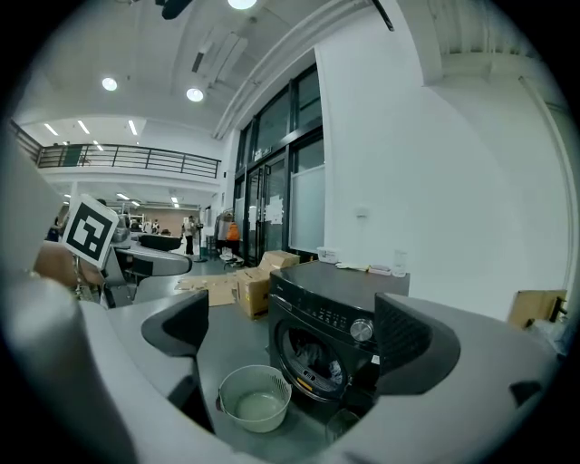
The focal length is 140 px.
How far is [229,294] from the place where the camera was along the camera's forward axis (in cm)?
188.1

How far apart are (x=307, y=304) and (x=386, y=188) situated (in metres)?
1.028

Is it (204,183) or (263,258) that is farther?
(204,183)

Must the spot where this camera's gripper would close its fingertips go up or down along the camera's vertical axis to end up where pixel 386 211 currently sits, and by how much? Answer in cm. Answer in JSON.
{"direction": "up", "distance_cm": 18.6}

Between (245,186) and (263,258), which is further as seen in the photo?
(245,186)

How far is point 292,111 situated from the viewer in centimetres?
210.6

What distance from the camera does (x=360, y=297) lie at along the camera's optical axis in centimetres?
39.9

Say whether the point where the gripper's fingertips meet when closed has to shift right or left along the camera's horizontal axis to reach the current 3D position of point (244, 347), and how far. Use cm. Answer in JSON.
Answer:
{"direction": "left", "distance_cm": 39.5}

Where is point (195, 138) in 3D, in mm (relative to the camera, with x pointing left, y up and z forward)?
(3244, 3103, 3623)

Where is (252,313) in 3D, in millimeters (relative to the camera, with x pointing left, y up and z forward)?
(416, -940, 1348)

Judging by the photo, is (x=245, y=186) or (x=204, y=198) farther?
(x=204, y=198)

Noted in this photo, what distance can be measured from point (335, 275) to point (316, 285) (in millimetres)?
173

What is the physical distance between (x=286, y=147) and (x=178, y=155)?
3855mm

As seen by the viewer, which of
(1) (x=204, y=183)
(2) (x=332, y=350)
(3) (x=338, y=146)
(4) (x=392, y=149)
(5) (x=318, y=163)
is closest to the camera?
(2) (x=332, y=350)

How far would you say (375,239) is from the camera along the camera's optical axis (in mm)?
1007

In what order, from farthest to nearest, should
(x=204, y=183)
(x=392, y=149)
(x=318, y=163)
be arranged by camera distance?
(x=204, y=183)
(x=318, y=163)
(x=392, y=149)

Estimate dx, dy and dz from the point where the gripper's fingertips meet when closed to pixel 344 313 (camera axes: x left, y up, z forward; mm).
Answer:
(-175, -206, 256)

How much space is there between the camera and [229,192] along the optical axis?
3.797 metres

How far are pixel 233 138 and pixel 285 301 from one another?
15.653 ft

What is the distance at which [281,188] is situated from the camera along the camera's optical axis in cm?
233.1

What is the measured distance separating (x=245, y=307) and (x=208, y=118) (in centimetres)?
541.9

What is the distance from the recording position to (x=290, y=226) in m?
2.186

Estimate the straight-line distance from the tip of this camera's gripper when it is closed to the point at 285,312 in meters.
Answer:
0.555

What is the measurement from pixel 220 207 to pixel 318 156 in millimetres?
3467

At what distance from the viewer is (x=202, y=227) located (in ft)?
11.462

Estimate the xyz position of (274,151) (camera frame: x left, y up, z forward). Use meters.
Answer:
(0.294, 1.436, 2.352)

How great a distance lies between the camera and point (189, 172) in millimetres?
3726
